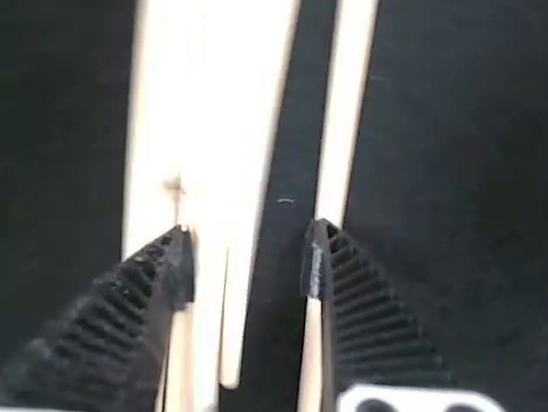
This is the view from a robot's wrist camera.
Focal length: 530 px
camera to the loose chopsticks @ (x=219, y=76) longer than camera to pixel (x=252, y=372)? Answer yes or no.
No
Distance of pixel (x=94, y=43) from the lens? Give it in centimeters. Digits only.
11.4
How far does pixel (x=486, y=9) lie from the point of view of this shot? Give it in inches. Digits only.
4.8
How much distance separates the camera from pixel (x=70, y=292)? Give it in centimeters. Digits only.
13.1
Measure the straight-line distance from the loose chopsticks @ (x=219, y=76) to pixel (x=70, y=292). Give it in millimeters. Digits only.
65
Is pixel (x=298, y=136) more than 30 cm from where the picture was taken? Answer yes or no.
No
